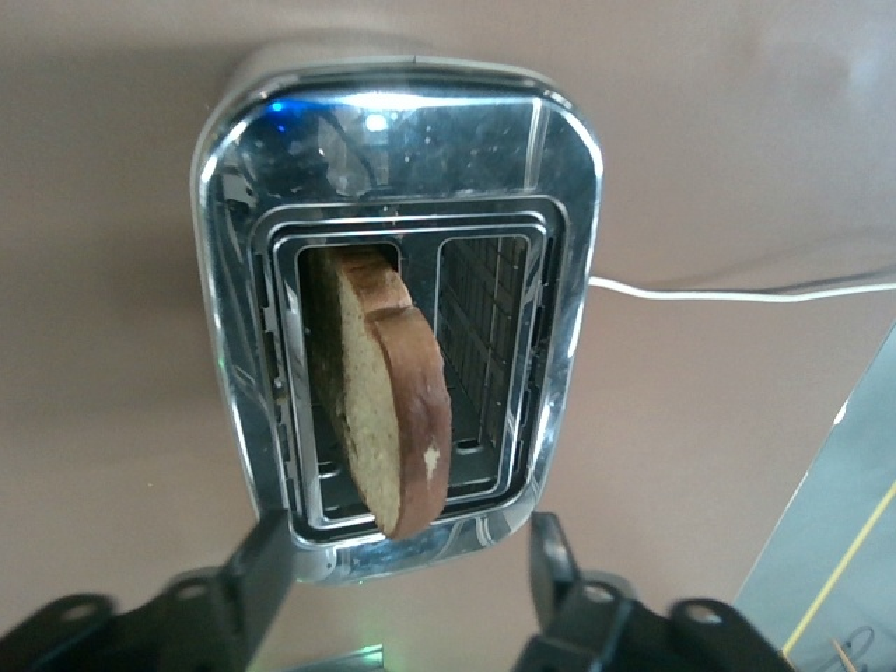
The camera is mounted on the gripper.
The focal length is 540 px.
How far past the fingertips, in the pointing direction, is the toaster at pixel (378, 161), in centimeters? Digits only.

2.9

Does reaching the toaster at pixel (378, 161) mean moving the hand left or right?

left

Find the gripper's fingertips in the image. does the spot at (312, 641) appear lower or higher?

lower

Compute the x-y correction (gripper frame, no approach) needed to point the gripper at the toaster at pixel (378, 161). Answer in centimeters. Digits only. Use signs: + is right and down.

[-1.3, -11.6]

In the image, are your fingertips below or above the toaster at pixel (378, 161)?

below

